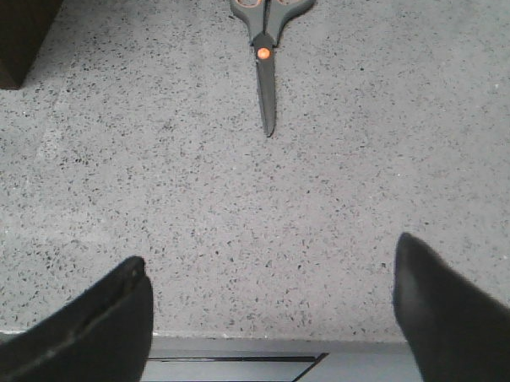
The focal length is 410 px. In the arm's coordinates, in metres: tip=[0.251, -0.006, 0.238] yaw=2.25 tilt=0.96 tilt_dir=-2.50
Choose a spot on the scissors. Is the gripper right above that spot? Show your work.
Scissors: at (263, 29)
Where the gripper would land: (266, 366)
Offset right in the image ≈ 0.000 m
Offset up in the image ≈ 0.265 m
Image right, in the arm's axes = (cos(yaw), sin(yaw)) = (cos(2.25), sin(2.25)) = (-0.628, 0.778)
Image up, in the arm's axes = (-sin(yaw), cos(yaw)) = (-0.778, -0.628)
Move = offset right × image right + offset up × image up = 0.000 × (-0.628, 0.778) + 0.265 × (-0.778, -0.628) = (-0.206, -0.166) m
Target = tip + move = (0.251, -0.006) + (-0.206, -0.166) = (0.045, -0.172) m
Distance to move = √((-0.206)² + (-0.166)²) = 0.265 m
Lined up (within 0.02 m)? 0.265 ≥ 0.02, so no
